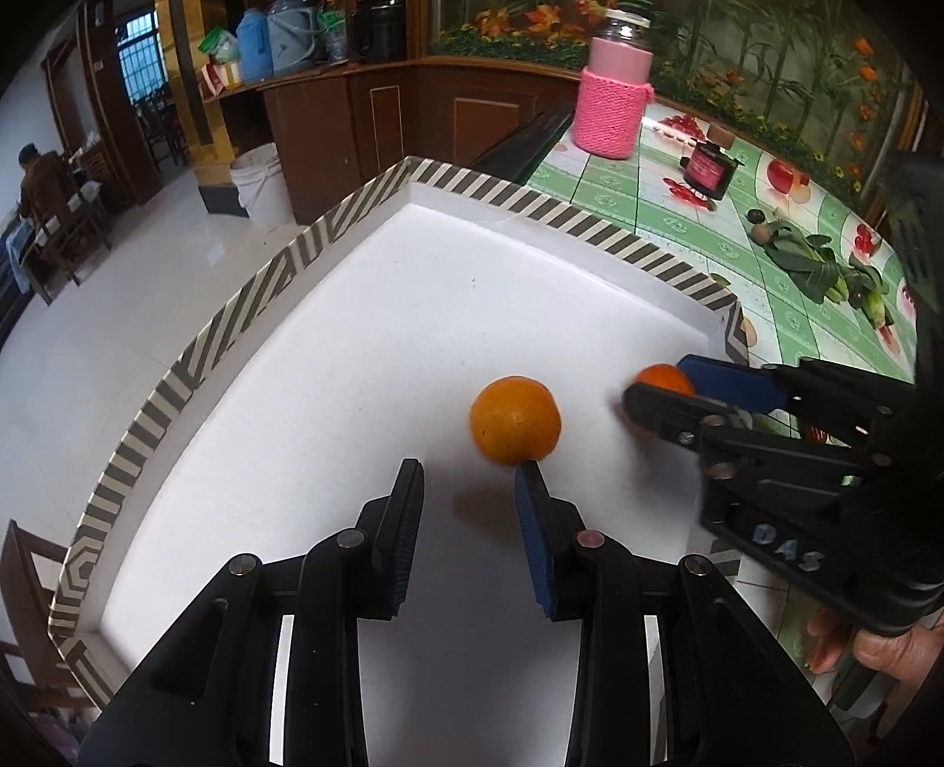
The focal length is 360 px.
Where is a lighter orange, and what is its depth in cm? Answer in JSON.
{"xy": [515, 419], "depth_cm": 12.4}
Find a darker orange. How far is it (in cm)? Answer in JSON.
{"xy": [665, 378], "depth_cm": 14.2}
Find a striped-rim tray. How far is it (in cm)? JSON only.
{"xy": [195, 360], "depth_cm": 11.6}
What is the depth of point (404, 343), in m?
0.167
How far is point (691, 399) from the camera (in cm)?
11.6
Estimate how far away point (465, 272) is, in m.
0.194
